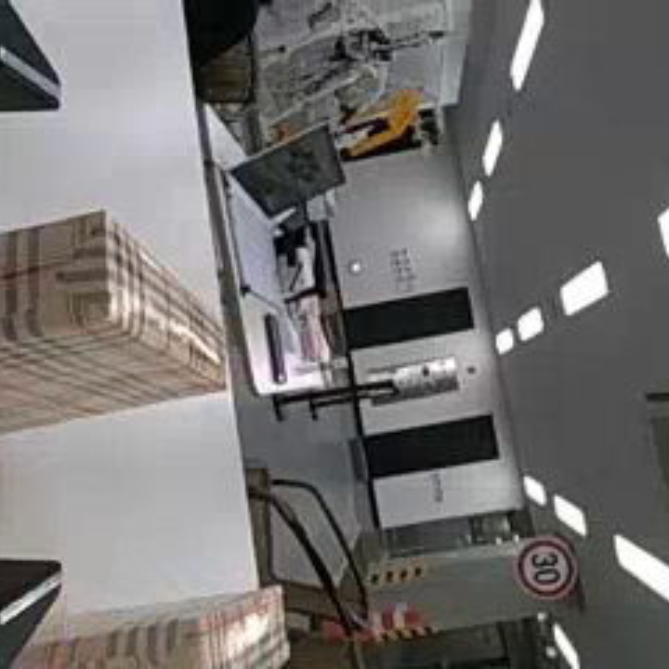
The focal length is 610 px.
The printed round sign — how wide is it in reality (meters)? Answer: 0.42
